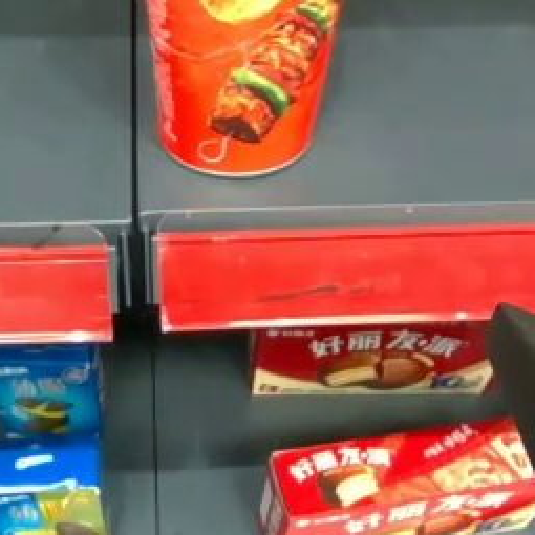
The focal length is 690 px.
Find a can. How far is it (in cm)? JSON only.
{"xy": [246, 19], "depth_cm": 23.8}
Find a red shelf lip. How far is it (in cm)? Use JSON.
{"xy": [263, 277], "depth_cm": 29.0}
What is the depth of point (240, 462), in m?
0.645
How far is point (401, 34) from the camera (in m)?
0.358
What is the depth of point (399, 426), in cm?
66.6
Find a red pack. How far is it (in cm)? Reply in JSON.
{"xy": [366, 498], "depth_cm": 51.9}
